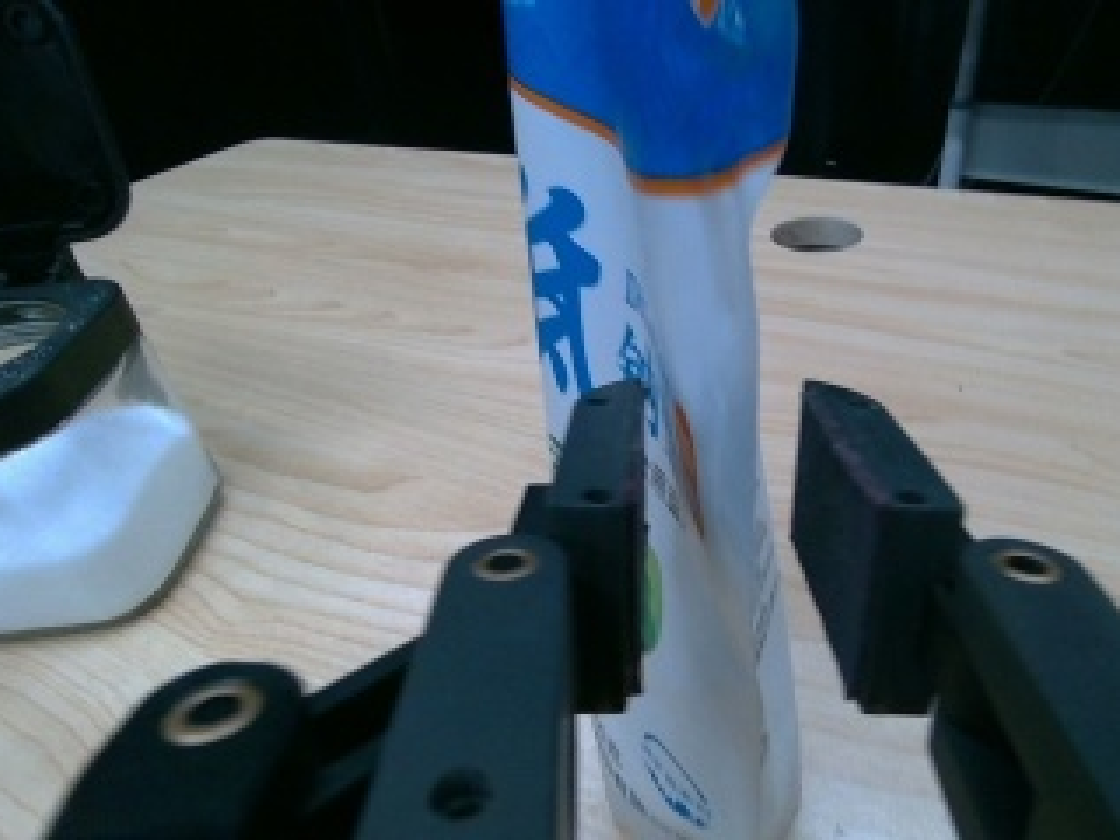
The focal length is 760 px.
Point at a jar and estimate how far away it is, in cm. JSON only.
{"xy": [64, 463], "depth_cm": 21.8}
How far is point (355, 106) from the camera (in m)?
1.402
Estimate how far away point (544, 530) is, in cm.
8.1
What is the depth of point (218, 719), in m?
0.058
